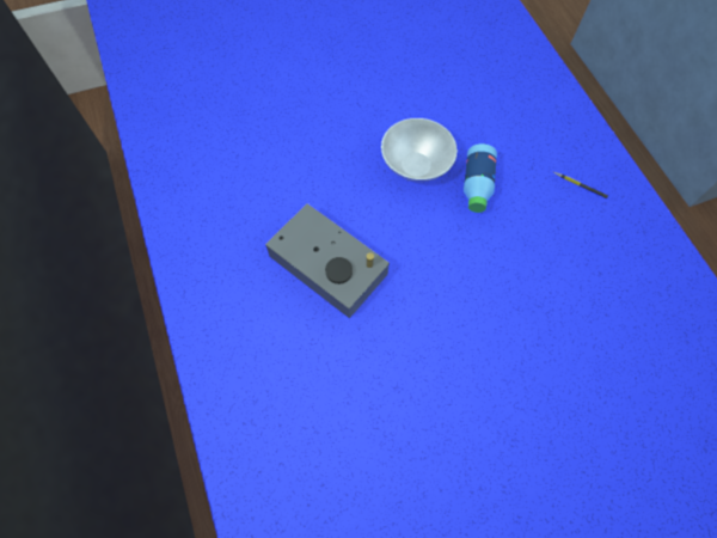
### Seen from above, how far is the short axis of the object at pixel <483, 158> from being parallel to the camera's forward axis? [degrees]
80

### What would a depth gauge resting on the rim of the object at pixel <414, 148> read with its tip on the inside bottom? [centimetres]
4.6

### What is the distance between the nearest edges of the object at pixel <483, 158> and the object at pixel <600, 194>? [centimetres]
10.6

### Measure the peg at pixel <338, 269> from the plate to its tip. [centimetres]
0.9

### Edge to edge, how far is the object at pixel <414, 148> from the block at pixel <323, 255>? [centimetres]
13.7

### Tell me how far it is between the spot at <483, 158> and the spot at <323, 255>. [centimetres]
31.9

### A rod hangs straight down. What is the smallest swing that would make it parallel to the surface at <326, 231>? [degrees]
90

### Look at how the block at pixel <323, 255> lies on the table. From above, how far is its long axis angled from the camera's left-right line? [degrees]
39

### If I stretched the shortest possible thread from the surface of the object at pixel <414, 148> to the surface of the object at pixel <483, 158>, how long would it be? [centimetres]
2.5

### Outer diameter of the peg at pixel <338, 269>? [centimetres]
4.1

